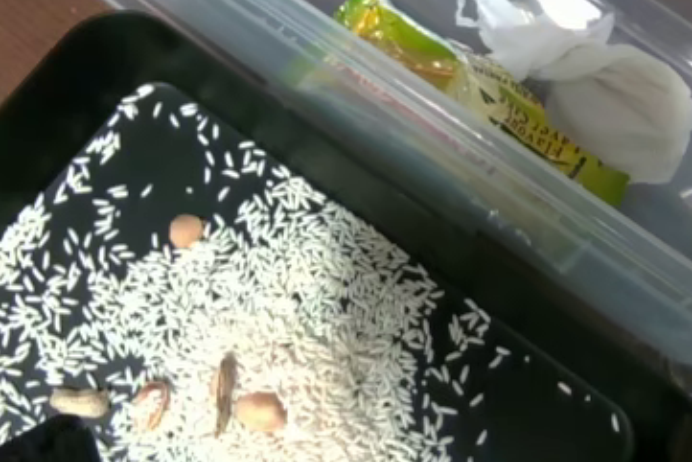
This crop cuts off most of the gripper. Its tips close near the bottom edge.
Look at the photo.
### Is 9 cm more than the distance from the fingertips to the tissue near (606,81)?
no

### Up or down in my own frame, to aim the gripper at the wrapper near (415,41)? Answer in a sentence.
In the tool frame, pointing straight at the wrapper near (415,41) requires the gripper to move up.

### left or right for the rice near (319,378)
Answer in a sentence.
The side of the gripper that the rice near (319,378) is on is the left.

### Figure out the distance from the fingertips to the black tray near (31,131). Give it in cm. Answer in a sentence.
The black tray near (31,131) lies roughly 20.2 cm from the fingertips.

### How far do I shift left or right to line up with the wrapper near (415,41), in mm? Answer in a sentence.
Taken left-right from the claw, the wrapper near (415,41) is located 14 mm to the right.

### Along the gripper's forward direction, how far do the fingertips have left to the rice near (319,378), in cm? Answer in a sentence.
The forward offset of the rice near (319,378) from the gripper's fingertips along the tool axis is 11.8 cm.

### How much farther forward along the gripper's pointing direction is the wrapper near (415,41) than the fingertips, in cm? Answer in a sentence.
Moving straight along its axis, the tool tip reaches the level of the wrapper near (415,41) after 18.4 cm.

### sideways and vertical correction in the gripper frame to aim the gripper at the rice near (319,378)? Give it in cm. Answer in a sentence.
The in-plane displacement from the gripper axis to the rice near (319,378) amounts to 2.3 cm to the left and 8.6 cm down.

